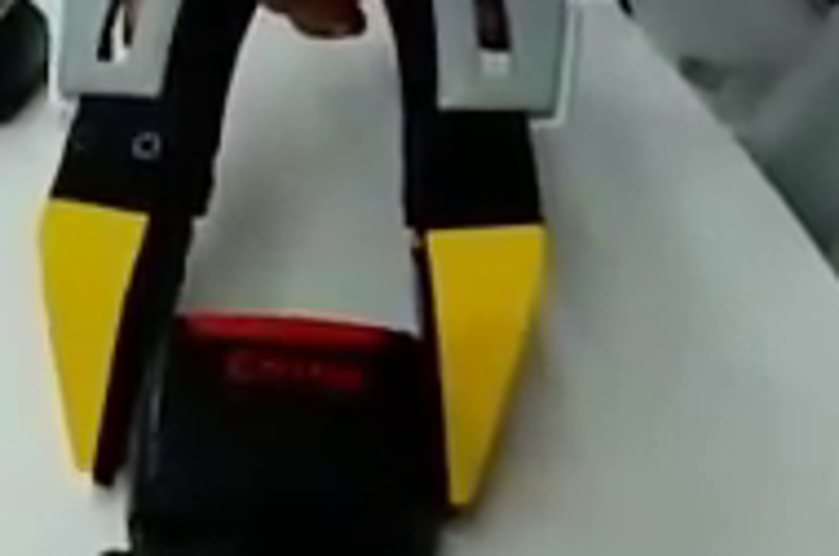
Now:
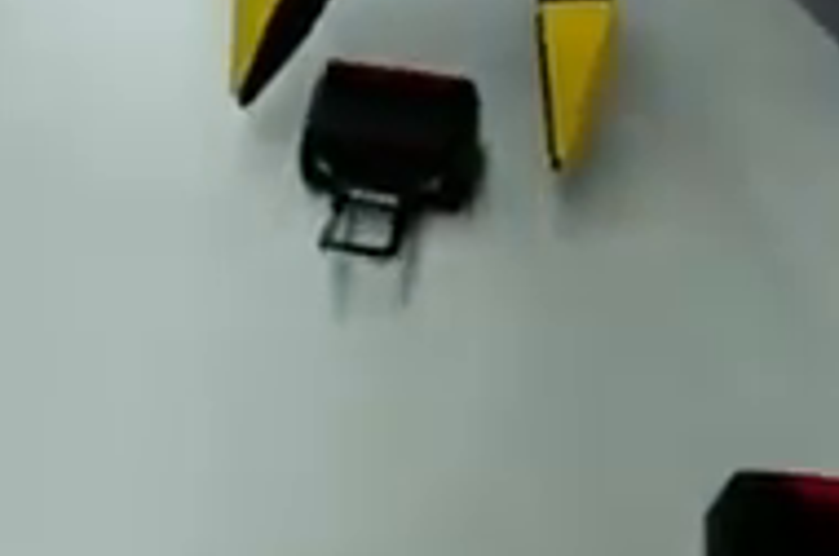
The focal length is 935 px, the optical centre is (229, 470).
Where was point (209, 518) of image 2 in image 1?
out of view
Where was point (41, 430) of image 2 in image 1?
out of view
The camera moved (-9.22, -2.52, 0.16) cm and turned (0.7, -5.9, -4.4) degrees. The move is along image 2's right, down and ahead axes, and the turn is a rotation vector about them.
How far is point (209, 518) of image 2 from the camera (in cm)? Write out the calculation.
Same point in image 1: out of view, so can't triangulate
Estimated depth ≈ 19.1 cm
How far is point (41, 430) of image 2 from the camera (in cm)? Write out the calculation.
Same point in image 1: out of view, so can't triangulate
Estimated depth ≈ 20.9 cm
